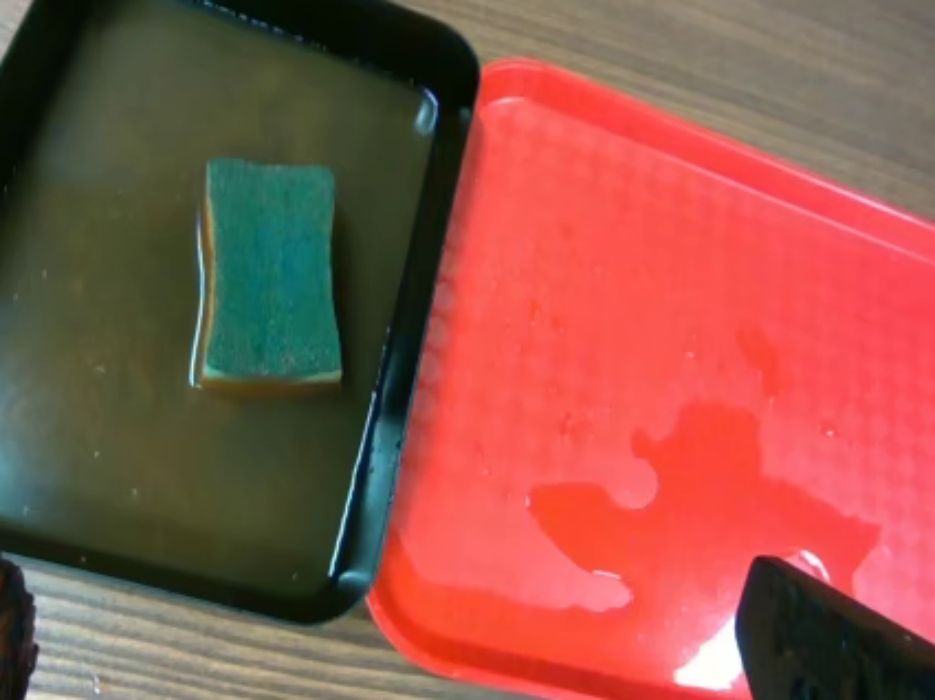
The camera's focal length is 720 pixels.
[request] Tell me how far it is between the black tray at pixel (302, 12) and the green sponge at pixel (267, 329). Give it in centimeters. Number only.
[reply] 16.2
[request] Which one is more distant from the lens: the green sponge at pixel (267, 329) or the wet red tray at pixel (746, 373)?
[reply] wet red tray
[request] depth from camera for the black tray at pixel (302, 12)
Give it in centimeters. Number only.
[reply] 33.6
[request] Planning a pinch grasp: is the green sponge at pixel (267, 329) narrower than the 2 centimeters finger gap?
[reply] no
